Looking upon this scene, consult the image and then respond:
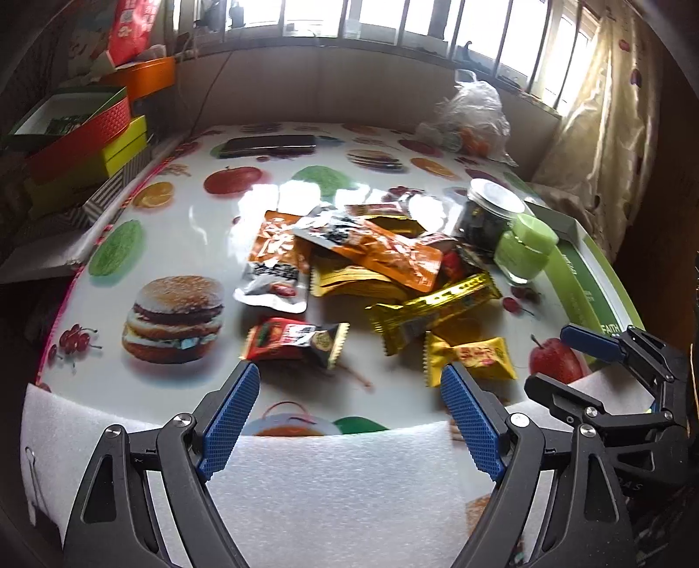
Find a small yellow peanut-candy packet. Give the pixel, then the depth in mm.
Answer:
[474, 356], 169 mm

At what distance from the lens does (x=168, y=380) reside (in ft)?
0.489

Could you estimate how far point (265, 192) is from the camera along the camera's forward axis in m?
0.300

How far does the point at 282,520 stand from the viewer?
0.104 m

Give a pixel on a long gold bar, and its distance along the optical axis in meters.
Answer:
[437,308], 0.187 meters

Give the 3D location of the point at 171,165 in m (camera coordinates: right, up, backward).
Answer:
(-0.296, 0.215, -0.343)

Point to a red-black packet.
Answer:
(293,339)

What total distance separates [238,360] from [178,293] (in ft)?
0.279

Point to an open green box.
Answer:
(590,284)

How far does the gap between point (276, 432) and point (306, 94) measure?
2.156 feet

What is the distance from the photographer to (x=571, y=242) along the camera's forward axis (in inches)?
13.25

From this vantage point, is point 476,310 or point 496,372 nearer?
point 496,372

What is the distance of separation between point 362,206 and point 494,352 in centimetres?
18.9

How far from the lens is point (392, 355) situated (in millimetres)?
186

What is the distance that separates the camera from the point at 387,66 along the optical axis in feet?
1.517

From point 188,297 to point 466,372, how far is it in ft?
0.670

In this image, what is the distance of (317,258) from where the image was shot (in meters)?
0.218

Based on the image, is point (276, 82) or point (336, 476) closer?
point (336, 476)

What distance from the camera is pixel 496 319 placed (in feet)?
0.711

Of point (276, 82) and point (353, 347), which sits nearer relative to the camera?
point (353, 347)

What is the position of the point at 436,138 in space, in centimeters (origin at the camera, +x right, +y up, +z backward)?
(19.8, 34.6, -50.4)
